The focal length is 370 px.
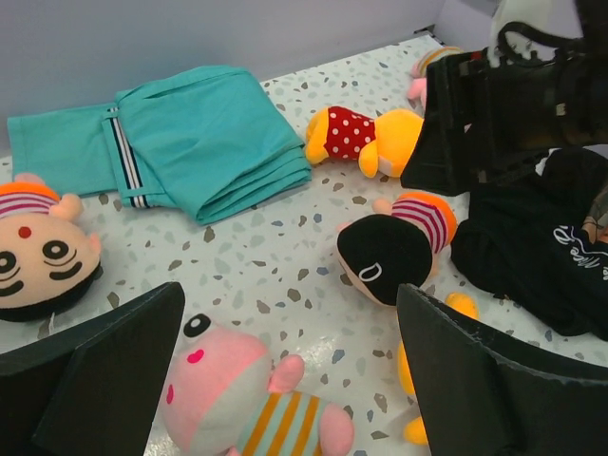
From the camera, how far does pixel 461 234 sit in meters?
0.51

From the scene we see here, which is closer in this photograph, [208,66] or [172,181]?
[172,181]

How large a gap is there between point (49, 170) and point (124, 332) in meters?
0.52

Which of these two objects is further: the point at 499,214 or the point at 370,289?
the point at 499,214

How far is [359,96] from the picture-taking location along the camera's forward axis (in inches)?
26.39

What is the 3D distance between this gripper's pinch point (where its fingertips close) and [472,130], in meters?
0.20

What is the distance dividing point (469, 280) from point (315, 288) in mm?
204

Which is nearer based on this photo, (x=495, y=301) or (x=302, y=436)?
(x=302, y=436)

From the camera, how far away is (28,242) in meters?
0.36

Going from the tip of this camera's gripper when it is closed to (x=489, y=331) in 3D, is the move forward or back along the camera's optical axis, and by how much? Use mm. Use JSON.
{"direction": "back", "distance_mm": 53}

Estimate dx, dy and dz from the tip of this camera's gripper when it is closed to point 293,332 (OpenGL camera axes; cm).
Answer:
(-1.2, -9.3, -28.4)

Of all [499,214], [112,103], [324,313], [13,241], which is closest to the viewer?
[13,241]

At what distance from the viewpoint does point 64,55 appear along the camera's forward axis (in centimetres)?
49.6

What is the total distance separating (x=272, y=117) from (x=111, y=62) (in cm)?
24.5

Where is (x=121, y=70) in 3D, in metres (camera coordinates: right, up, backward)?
(-0.284, 0.241, -0.551)

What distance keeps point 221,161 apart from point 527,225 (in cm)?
43.3

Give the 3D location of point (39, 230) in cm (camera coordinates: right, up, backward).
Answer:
(-27.4, 0.1, -37.1)

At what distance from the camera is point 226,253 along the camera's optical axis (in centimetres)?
47.7

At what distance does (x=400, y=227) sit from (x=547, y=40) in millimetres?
231

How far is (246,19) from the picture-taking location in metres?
0.59

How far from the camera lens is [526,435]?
63mm

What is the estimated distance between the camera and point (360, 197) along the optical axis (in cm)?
54.8

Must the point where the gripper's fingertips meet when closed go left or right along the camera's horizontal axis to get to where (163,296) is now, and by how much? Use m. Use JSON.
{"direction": "left", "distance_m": 0.042}

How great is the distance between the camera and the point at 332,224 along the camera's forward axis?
51.7 centimetres

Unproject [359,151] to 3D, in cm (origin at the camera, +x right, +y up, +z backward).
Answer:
(7.1, 11.3, -52.8)

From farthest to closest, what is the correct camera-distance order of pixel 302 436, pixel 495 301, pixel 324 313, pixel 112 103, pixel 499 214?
pixel 112 103
pixel 499 214
pixel 495 301
pixel 324 313
pixel 302 436

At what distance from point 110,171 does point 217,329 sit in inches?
11.61
